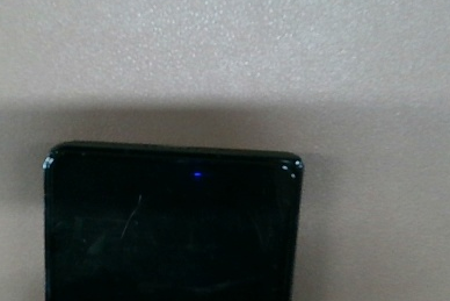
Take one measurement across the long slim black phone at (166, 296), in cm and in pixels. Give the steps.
Physical size ~ 6.8 cm
Edge pixels: (45, 296), (290, 296)
Size in the image = 290 - 45 = 245 px
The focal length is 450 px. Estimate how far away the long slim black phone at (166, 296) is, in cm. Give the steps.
Distance = focal length * physical size / size in the image = 450 * 6.8 / 245 = 12.5 cm
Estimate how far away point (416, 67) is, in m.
0.119
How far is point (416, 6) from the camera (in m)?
0.116
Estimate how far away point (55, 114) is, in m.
0.127
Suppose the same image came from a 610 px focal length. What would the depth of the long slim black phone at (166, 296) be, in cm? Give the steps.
Distance = focal length * physical size / size in the image = 610 * 6.8 / 245 = 16.9 cm
